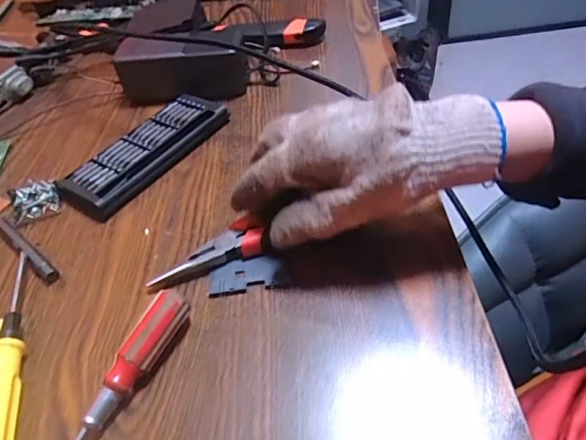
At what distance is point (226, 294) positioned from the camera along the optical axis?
30.8 centimetres

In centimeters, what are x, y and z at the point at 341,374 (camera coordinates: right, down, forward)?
(2.8, 8.8, 26.4)

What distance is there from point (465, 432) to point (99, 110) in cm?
44.8

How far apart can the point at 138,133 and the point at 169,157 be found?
0.149 feet

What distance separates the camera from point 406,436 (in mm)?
238

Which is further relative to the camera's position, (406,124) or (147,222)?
(147,222)

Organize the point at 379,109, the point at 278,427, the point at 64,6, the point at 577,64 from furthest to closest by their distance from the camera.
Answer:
1. the point at 577,64
2. the point at 64,6
3. the point at 379,109
4. the point at 278,427

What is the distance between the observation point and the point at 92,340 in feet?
0.971

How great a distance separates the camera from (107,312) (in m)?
0.310

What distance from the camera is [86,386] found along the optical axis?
0.900 ft

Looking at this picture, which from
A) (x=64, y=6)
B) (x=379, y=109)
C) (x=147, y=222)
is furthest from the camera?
(x=64, y=6)

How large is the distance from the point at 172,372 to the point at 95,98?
0.344 meters

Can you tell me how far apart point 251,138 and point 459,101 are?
8.45 inches

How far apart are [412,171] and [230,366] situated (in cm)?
15.5

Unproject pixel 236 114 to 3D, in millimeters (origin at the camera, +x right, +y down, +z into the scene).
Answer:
(-56, -105, 459)

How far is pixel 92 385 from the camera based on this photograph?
0.901 feet

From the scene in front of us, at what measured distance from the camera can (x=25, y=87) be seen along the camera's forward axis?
51.5cm

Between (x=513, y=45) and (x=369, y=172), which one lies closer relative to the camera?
(x=369, y=172)

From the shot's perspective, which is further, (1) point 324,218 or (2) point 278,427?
(1) point 324,218

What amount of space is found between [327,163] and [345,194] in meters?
0.021

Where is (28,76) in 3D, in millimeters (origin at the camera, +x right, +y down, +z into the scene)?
(-297, -161, 520)

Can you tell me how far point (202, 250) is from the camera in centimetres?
32.2

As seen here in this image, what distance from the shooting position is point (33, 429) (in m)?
0.259
